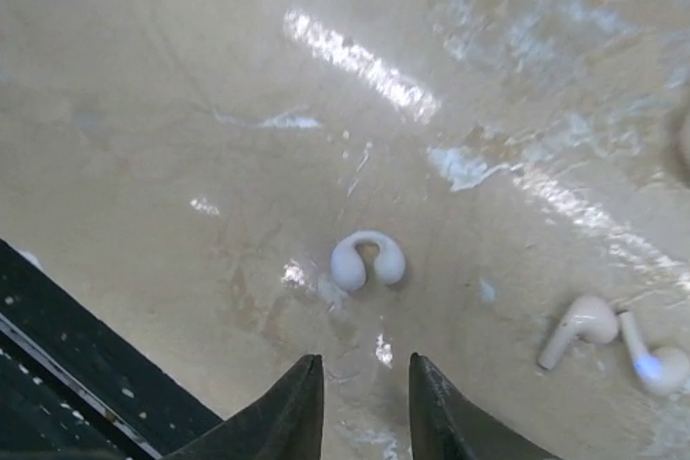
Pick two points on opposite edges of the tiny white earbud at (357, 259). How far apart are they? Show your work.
Real size ≈ 2.7 cm
Endpoints: (331, 264), (402, 253)
Apparent size = sqrt((402 - 331)^2 + (264 - 253)^2) = 72 px
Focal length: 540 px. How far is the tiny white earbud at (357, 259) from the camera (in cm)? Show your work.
Distance from the camera = focal length * real size / apparent size = 540 * 2.7 / 72 = 20.2 cm
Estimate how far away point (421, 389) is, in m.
0.11
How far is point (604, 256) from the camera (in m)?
0.19
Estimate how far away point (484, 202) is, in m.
0.20
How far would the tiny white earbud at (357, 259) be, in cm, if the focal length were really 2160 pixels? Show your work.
Distance from the camera = focal length * real size / apparent size = 2160 * 2.7 / 72 = 81.0 cm
